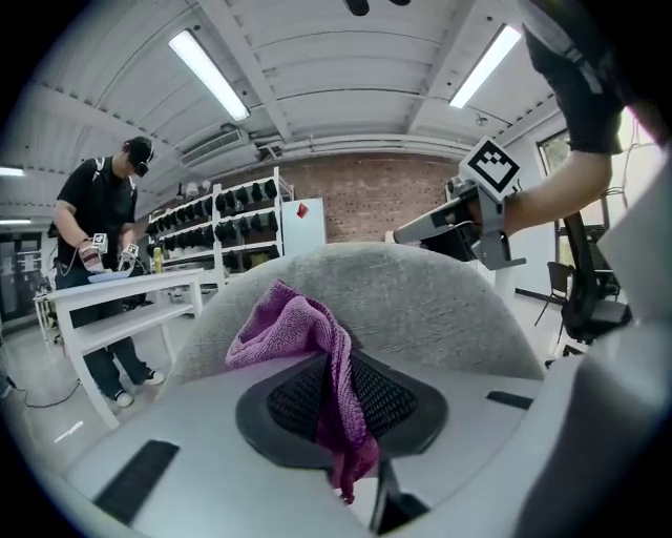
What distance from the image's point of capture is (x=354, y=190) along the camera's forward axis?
233.7 cm

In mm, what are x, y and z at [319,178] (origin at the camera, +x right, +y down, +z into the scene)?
(-268, -1502, 2332)

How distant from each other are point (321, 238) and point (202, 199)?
6.264 feet

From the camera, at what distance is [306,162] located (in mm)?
2299

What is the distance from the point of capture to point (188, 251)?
1.940 metres

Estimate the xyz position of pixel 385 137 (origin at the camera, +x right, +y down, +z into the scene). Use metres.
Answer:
(0.718, -1.949, 1.841)

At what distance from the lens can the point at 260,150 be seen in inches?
78.77

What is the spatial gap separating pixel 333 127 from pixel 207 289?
123.45 inches

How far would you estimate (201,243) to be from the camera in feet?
6.325

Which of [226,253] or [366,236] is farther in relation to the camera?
[366,236]

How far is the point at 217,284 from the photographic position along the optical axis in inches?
75.40

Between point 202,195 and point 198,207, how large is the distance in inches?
18.38

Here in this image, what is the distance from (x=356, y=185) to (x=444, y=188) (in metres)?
1.572

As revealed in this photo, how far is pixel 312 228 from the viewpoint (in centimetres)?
185.3

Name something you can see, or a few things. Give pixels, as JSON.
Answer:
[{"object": "cloth", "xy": [287, 326]}]

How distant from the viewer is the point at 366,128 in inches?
80.27

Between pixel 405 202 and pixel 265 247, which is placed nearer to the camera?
pixel 265 247
